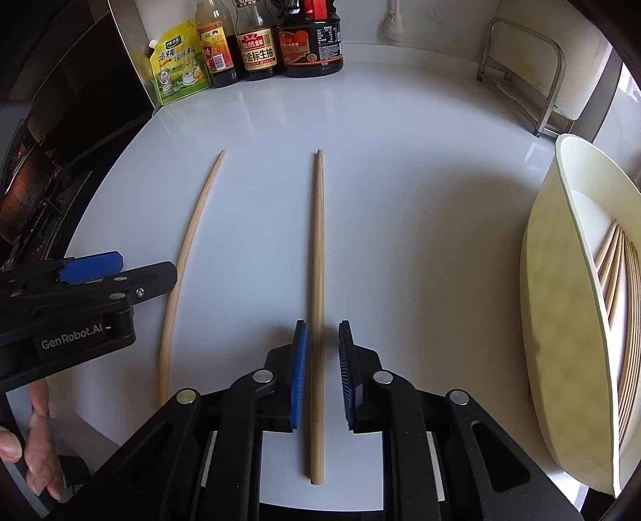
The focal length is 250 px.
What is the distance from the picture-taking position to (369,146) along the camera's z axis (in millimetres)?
201

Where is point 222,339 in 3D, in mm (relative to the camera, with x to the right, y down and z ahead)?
(-59, 39, 136)

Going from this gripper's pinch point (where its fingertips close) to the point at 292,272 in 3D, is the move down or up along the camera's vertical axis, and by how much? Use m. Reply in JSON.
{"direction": "up", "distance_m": 0.037}

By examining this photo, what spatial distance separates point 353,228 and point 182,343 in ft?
0.449

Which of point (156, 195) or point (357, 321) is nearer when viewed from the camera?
point (357, 321)

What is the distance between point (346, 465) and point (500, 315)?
0.419 feet

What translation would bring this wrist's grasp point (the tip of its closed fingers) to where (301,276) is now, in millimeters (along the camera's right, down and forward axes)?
(-14, -35, 21)

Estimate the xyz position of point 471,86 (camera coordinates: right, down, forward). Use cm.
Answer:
(26.9, -33.7, 28.5)

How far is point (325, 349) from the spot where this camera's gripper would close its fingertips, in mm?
5

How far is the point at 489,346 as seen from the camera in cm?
11.9

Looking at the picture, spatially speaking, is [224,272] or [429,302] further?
[224,272]

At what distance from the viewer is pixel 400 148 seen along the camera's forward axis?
0.197 meters

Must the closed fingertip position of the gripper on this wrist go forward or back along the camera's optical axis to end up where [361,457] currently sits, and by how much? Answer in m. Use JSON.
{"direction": "back", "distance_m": 0.028}

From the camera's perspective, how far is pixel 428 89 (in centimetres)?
26.6

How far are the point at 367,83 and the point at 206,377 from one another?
394mm

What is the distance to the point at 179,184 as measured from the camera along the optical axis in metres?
0.206

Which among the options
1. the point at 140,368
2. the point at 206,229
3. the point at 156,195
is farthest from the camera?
the point at 156,195

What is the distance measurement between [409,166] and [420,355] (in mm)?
151

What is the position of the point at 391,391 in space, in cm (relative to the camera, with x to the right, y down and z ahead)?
(2.2, 3.7, 6.9)

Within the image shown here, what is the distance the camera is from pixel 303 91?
0.893ft

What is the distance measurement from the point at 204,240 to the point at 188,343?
0.254 feet

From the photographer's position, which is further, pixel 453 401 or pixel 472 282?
pixel 472 282

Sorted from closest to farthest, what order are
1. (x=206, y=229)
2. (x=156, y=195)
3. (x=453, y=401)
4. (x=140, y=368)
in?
(x=453, y=401), (x=140, y=368), (x=206, y=229), (x=156, y=195)

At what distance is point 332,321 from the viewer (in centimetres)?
13.6

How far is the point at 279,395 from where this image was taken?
2.88 inches

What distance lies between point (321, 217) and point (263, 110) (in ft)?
0.663

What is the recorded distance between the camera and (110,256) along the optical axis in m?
0.138
